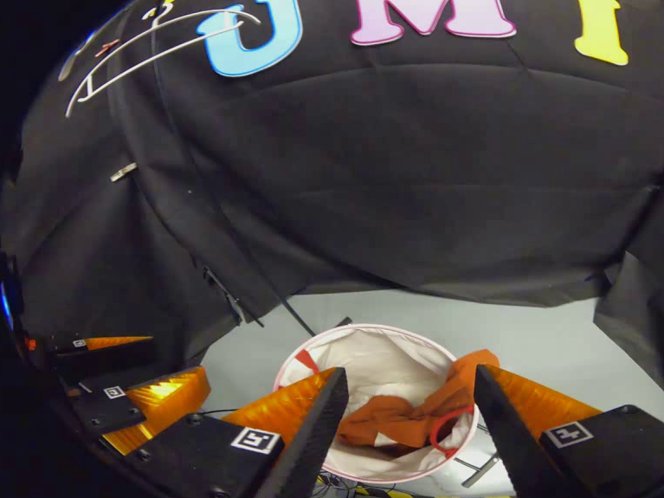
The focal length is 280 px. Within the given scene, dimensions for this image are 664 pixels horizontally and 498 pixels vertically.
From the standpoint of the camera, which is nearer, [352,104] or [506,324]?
[352,104]

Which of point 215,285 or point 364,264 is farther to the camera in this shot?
point 215,285

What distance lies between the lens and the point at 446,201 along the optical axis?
2.037 feet

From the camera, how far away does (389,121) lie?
1.694 feet

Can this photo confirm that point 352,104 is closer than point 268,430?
No

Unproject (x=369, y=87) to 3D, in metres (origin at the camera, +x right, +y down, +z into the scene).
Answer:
(0.052, -0.368, 0.473)

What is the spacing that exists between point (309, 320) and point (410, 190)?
0.740 m

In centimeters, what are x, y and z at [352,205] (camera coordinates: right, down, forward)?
(5.1, -12.6, 70.7)

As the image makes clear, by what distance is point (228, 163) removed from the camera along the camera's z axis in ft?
2.417

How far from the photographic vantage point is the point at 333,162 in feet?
2.060

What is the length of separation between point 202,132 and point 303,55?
0.380m

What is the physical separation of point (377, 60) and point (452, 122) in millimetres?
216

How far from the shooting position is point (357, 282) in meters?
1.065

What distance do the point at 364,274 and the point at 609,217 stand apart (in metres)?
0.868

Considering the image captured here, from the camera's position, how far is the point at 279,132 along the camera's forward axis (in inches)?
23.81

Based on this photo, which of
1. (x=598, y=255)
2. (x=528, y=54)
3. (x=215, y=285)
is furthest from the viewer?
(x=215, y=285)

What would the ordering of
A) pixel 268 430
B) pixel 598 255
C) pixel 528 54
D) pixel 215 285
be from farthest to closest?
pixel 215 285, pixel 598 255, pixel 528 54, pixel 268 430

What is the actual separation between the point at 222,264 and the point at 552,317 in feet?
4.244

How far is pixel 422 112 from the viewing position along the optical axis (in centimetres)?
47.9

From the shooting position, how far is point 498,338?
0.779 m

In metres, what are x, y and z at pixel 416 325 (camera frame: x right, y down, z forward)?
(0.292, 0.312, 0.924)

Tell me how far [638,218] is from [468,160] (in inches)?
25.08

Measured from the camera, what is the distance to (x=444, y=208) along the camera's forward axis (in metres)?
0.638
